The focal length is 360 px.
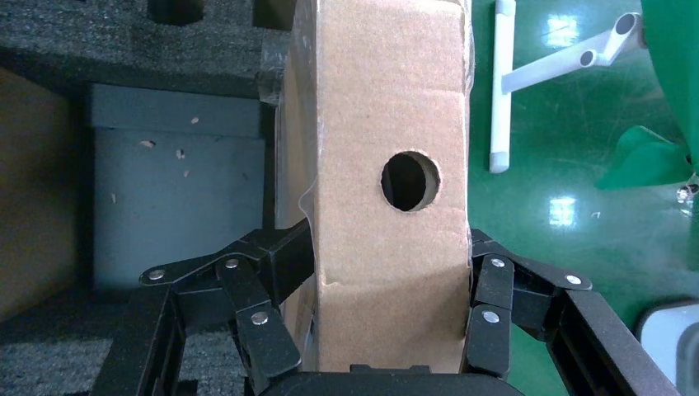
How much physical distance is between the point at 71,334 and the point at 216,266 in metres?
0.27

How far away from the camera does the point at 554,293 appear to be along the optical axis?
105 mm

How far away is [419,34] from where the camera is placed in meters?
0.11

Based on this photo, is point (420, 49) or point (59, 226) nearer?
point (420, 49)

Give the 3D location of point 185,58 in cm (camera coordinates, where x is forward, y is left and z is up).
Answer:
(29.8, 13.9, 11.9)

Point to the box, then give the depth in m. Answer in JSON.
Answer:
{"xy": [382, 99], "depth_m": 0.112}

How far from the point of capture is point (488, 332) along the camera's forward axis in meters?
0.09

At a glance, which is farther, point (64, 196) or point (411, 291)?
point (64, 196)

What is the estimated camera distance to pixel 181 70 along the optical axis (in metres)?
0.30

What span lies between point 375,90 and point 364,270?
0.183ft

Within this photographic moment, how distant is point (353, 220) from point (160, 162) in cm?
34.3

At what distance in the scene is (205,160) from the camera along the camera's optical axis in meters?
0.39

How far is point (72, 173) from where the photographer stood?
34.7 cm

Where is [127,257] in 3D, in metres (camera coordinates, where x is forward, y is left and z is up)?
(0.383, 0.241, -0.060)

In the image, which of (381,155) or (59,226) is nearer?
(381,155)

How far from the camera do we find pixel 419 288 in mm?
115

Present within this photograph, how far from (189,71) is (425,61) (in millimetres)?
257

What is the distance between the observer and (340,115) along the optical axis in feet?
0.36
